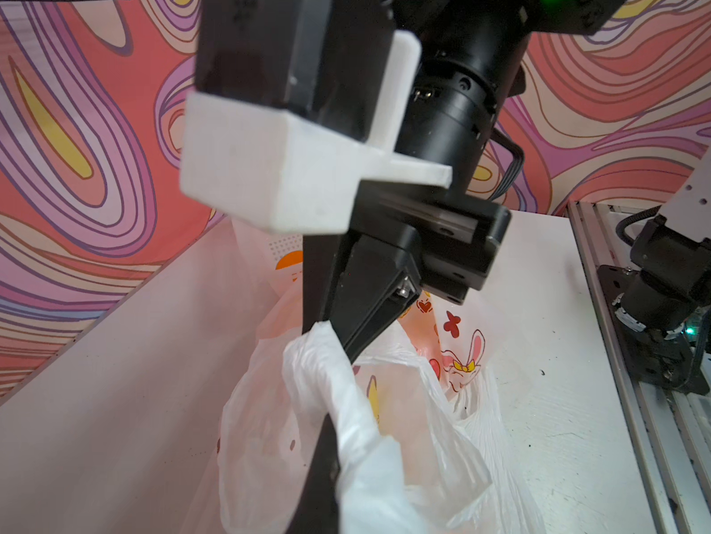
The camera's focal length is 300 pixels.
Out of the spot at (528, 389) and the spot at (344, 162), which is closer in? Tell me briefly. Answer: the spot at (344, 162)
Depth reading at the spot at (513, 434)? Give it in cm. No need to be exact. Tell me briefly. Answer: Approximately 33 cm.
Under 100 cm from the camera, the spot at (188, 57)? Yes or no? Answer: Yes
